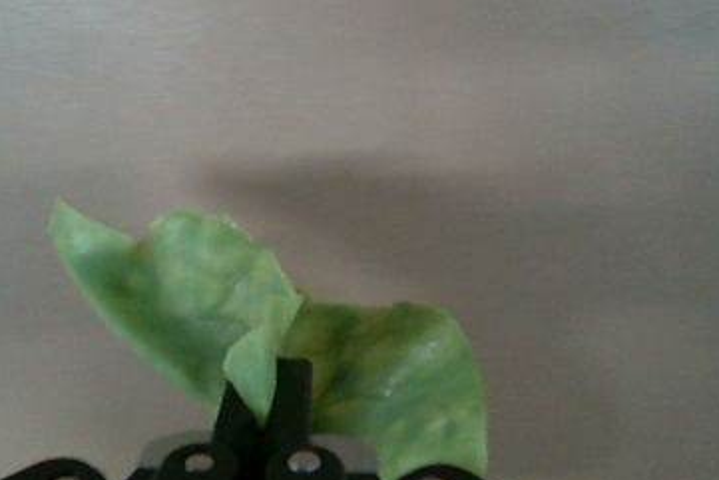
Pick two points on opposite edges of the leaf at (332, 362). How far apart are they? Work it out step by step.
Actual size ~ 10.2 cm
Endpoints: (54, 245), (487, 428)
Size in the image = sqrt((487 - 54)**2 + (428 - 245)**2) = 470 px
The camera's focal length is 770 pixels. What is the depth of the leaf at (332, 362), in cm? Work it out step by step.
Depth = focal length * actual size / size in the image = 770 * 10.2 / 470 = 16.7 cm
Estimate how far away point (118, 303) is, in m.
0.158
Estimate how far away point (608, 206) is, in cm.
25.4
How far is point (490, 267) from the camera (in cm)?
25.9
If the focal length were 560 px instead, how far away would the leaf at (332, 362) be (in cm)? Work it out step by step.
Depth = focal length * actual size / size in the image = 560 * 10.2 / 470 = 12.2 cm
